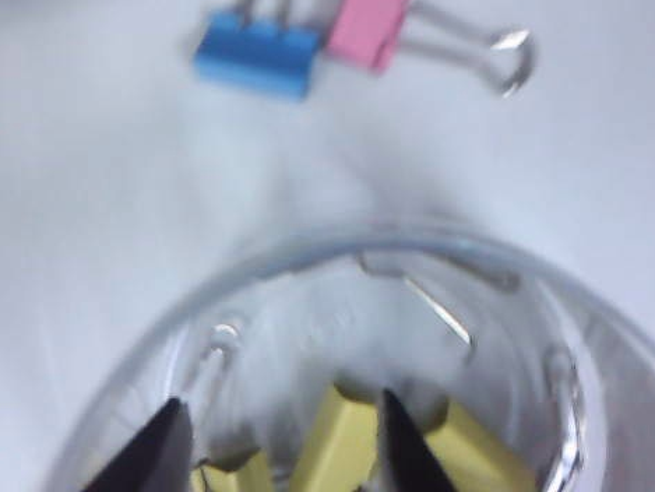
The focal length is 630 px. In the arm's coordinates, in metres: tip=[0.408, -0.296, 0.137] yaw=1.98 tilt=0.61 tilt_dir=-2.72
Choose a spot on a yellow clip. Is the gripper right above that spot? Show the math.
Yellow clip: at (342, 450)
Spot straight below the gripper: (304, 347)
Error right in the image: about 0.009 m
Error up in the image: about -0.021 m
Image right, in the arm's axes = (cos(yaw), sin(yaw)) = (cos(1.98), sin(1.98)) = (-0.398, 0.917)
Image up, in the arm's axes = (-sin(yaw), cos(yaw)) = (-0.917, -0.398)
Move = error right * image right + error up * image up = 0.009 * (-0.398, 0.917) + (-0.021) * (-0.917, -0.398) = (0.016, 0.017) m
Goal = tip + move = (0.408, -0.296) + (0.016, 0.017) = (0.424, -0.279) m
Distance to move = sqrt(0.016^2 + 0.017^2) = 0.023 m
Lined up (within 0.02 m)? 0.023 >= 0.02, so no
